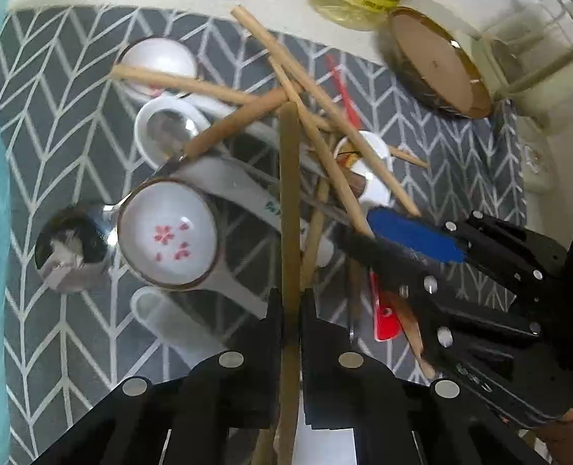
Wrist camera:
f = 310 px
Question: The spot at column 388, row 227 to the spot at column 420, row 39, how far in cm?
Answer: 23.8 centimetres.

Question: Depth estimate for the spot at column 83, row 152, please. I need it in cm.
Answer: 14.0 centimetres.

Question: What's the spatial distance between the spot at column 83, row 152 and the spot at column 61, row 31 in cm?
Answer: 10.7 centimetres.

Question: Find the distance between the spot at column 359, row 189 and the spot at column 328, row 454. I need it in cm.
Answer: 16.7 centimetres.

Question: depth from camera for the spot at column 388, row 227
I need it in cm.
Answer: 16.6 centimetres.

Question: Depth check: is the spot at column 359, row 189 in front of the spot at column 420, row 39 from the camera's point of view? Yes or no?
Answer: Yes.

